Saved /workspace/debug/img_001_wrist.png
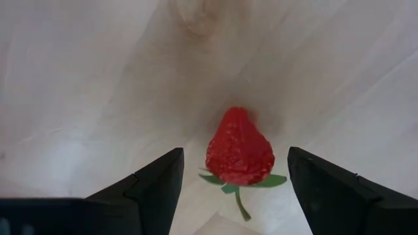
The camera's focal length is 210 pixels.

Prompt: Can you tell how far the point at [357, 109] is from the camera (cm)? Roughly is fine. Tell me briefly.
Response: Roughly 11cm from the viewpoint.

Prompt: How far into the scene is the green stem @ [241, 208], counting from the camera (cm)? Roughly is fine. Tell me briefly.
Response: I'd estimate 15cm.

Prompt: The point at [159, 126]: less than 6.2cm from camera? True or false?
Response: False

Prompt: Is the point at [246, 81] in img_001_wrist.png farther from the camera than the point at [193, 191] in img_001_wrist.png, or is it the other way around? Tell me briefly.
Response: I'd go with the point at [193, 191] in img_001_wrist.png.

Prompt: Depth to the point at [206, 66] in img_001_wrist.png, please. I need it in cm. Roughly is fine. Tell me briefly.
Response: Depth: 10cm.

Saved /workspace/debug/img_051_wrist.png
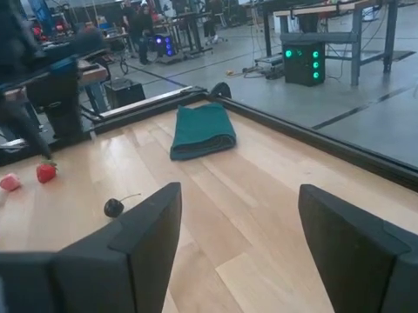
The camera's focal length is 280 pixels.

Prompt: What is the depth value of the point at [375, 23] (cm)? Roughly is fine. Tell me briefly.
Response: 319cm from the camera.

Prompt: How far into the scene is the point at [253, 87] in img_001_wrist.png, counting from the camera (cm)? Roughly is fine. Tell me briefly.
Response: 11cm from the camera.

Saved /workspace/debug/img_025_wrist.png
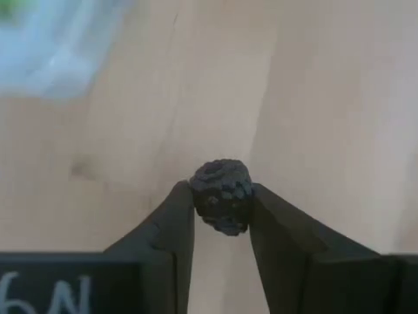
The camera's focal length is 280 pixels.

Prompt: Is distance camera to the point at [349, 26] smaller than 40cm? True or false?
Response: True

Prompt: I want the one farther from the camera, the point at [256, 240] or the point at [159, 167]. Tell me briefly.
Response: That's the point at [159, 167].

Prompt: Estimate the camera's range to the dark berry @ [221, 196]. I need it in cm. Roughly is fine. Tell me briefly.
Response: Close to 10cm.

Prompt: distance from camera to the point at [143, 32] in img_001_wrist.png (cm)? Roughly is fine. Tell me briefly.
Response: It's roughly 9cm from the lens.

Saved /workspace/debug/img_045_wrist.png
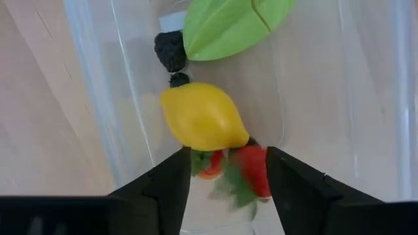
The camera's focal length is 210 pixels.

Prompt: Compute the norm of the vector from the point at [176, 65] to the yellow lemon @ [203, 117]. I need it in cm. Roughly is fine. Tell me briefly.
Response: Roughly 4cm in a straight line.

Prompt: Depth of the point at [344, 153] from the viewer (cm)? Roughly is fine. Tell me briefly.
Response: About 17cm.

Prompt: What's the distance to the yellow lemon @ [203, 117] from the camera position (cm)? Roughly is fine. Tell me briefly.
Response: Approximately 12cm.

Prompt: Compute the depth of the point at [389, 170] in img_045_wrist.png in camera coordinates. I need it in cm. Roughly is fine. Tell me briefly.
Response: Close to 18cm.

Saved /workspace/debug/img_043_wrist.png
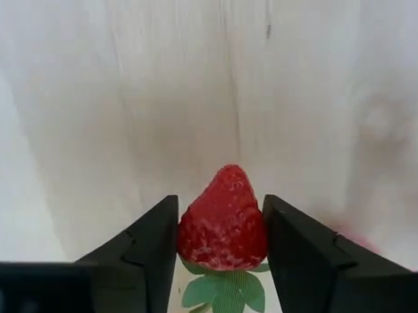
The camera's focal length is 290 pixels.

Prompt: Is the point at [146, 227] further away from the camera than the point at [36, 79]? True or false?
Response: False

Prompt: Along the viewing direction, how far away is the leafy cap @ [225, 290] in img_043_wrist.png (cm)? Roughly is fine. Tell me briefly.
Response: 10cm, roughly.

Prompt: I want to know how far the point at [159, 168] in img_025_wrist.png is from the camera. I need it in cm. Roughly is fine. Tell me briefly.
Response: 15cm, roughly.

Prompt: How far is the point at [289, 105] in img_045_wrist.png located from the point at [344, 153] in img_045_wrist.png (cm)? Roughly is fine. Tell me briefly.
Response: I'd say 6cm.

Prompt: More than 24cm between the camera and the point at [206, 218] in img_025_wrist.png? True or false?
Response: False

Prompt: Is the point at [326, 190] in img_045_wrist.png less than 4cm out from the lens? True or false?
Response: False

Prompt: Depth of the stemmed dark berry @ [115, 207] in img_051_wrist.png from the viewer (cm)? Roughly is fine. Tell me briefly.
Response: Maybe 38cm.

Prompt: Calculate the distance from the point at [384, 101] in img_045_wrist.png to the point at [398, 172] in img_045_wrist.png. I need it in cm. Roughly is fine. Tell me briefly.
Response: Straight line: 6cm.

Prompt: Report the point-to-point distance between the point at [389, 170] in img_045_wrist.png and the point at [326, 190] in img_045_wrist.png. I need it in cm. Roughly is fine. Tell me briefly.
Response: I'd say 16cm.

